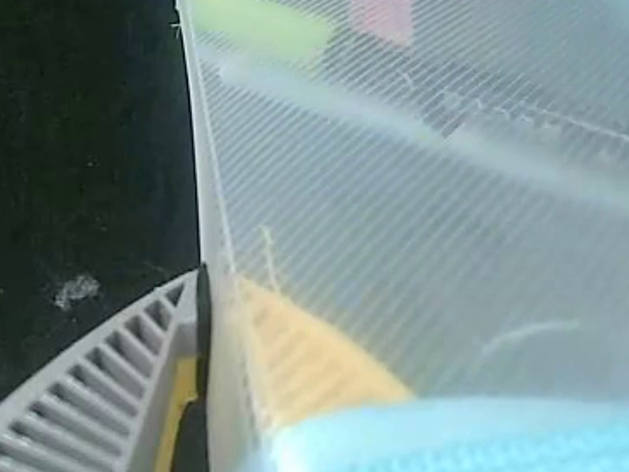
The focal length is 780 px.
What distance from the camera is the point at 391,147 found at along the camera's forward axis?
200 mm

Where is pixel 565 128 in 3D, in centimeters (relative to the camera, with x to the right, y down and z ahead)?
(6.6, -2.8, 20.8)

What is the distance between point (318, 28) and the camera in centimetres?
22.0

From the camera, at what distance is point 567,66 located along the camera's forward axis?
0.219 m

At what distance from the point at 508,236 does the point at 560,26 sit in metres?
0.077

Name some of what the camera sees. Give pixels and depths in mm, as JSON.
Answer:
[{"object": "green-tipped pen", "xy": [272, 30], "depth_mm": 218}]

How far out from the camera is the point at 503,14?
0.227 metres

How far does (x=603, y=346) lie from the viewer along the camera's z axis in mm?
165

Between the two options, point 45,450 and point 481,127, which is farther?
point 481,127

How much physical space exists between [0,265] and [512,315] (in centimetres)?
14.8

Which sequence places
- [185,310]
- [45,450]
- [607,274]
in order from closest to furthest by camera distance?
[45,450]
[185,310]
[607,274]

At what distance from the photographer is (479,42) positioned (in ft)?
0.731

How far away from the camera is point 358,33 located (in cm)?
22.1

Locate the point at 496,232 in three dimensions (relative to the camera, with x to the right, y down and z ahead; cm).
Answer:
(4.2, -0.1, 18.3)

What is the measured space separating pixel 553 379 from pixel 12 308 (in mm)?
153

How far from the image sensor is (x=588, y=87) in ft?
0.704

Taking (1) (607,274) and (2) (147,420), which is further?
(1) (607,274)
